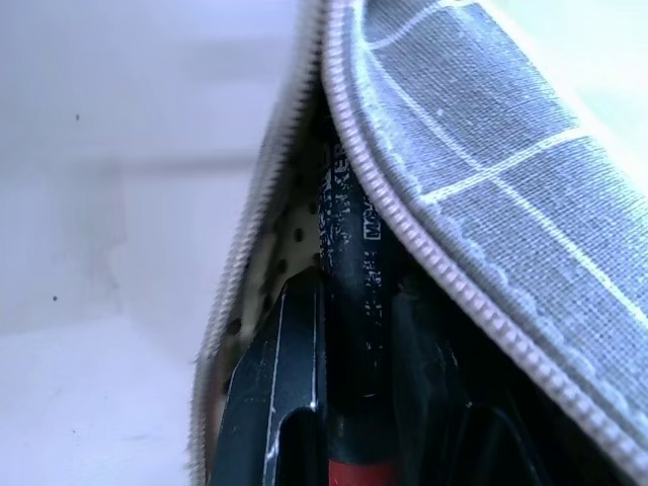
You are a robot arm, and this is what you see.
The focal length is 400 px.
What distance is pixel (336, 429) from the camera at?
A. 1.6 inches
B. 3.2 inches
B
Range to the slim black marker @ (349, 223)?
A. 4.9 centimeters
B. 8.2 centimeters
B
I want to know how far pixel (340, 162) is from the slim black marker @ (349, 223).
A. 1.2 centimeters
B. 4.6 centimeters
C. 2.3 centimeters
A
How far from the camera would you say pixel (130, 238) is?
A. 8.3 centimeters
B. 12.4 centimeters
B
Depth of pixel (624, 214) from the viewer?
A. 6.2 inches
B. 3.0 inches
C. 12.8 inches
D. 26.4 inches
B
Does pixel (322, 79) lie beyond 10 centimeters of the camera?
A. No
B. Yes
A
